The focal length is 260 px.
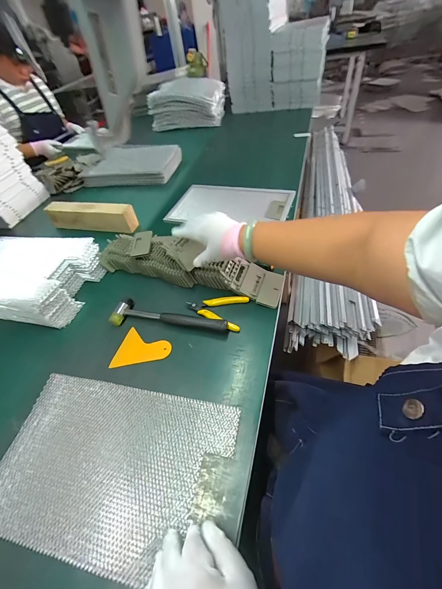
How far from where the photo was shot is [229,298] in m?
0.520

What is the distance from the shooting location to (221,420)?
0.376 meters

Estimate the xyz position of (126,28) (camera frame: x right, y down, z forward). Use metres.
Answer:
(-0.090, -0.254, 0.247)

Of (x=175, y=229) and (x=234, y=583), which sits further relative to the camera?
(x=175, y=229)

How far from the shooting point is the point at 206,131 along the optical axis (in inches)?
51.43

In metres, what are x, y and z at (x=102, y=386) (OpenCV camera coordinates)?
(-0.195, 0.152, 0.426)

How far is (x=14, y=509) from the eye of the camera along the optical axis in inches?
13.35

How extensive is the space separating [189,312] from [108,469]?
0.277m

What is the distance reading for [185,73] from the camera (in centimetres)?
127.1

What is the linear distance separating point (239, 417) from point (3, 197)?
3.170 feet

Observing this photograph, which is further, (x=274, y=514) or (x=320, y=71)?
(x=320, y=71)

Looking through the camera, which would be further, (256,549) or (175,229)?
(175,229)

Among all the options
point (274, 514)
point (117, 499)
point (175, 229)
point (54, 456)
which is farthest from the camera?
point (175, 229)

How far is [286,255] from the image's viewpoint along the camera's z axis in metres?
0.390

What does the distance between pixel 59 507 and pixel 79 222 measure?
676 millimetres

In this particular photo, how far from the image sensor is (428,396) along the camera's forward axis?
0.603 feet

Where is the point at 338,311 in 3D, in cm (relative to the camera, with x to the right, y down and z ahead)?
(26.2, 3.7, 57.9)

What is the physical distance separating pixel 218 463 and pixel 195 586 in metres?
0.126

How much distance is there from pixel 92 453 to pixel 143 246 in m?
0.408

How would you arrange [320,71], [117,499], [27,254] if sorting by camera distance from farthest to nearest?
[320,71], [27,254], [117,499]

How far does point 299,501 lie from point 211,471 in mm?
113

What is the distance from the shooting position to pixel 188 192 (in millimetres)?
862

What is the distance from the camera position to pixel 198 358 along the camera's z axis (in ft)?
1.510
